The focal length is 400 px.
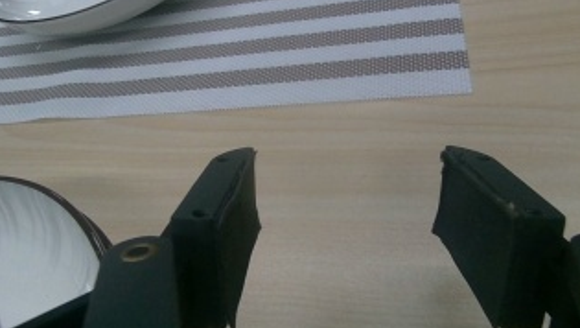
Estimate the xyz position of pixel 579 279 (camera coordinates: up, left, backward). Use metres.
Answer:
(-0.018, -0.044, -0.059)

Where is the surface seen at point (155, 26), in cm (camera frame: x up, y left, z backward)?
(8.8, 8.5, -25.6)

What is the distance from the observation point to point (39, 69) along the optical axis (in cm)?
26.5

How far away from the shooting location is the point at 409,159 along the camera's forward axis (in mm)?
160

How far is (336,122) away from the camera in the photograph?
17.9 centimetres

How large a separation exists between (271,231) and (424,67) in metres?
0.102

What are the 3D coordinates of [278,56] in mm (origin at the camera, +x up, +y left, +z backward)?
(57, 6, -211)

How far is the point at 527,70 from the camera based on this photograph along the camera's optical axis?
0.166m

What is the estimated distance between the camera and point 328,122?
0.180m

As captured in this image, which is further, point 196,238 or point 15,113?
point 15,113

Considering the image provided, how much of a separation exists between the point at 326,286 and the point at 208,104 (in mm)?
111

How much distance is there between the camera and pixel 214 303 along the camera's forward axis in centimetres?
7.6

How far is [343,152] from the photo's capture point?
17.0 cm

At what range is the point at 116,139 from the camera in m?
0.211

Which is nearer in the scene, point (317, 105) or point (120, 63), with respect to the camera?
point (317, 105)

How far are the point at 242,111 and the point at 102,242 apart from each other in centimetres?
9.2

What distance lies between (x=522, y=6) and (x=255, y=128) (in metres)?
0.143

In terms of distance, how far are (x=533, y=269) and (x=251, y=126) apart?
0.464ft

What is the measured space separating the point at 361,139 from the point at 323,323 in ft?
0.248

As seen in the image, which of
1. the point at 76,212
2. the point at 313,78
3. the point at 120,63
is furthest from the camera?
the point at 120,63

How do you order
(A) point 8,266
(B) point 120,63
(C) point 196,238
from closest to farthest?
1. (C) point 196,238
2. (A) point 8,266
3. (B) point 120,63

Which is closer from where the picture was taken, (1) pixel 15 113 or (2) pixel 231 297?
(2) pixel 231 297

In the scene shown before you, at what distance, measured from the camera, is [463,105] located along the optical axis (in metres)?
0.166
